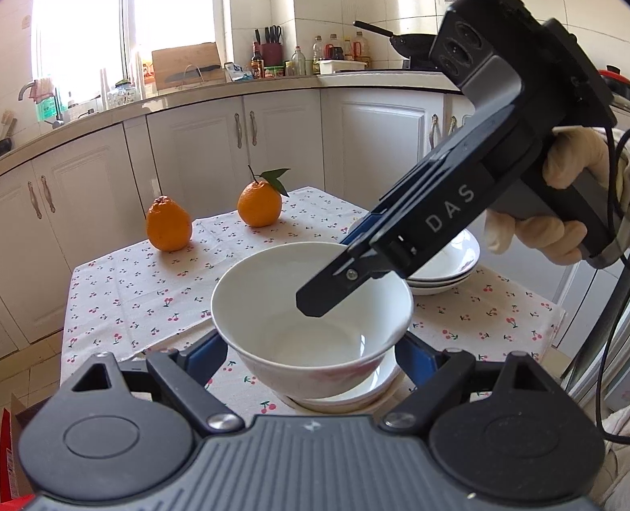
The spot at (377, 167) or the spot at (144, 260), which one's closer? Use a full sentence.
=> Between the spot at (144, 260) and the spot at (377, 167), the one that comes first in depth is the spot at (144, 260).
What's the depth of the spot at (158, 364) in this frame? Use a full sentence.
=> The spot at (158, 364) lies at roughly 8.4 cm from the camera.
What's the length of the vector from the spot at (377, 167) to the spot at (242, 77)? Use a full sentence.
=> The distance from the spot at (377, 167) to the spot at (242, 77) is 88.3 cm.
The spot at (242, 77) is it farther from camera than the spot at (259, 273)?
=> yep
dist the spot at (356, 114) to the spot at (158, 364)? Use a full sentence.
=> The actual distance between the spot at (356, 114) and the spot at (158, 364) is close to 121.3 cm.
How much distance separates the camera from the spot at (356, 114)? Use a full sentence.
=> Measured from the camera, the spot at (356, 114) is 111.1 cm away.
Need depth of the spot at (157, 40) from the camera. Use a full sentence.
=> In camera coordinates, the spot at (157, 40) has a depth of 112.6 cm.
